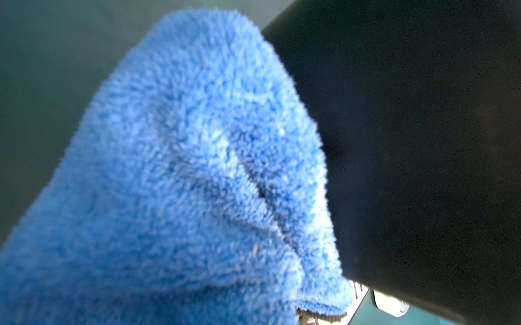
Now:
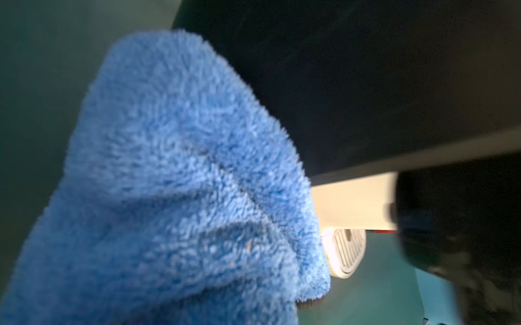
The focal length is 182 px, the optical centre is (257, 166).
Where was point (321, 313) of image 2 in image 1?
out of view
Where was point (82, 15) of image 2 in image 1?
out of view
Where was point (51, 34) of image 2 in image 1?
out of view
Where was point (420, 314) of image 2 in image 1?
out of view
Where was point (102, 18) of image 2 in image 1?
out of view
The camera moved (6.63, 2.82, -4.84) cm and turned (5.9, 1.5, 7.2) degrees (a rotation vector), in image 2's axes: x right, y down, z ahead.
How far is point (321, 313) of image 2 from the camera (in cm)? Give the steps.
Match in image 1: out of view, so can't triangulate
Depth by eye: about 24.5 cm
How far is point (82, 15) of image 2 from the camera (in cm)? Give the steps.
Match in image 1: out of view, so can't triangulate
Depth by eye: about 13.0 cm
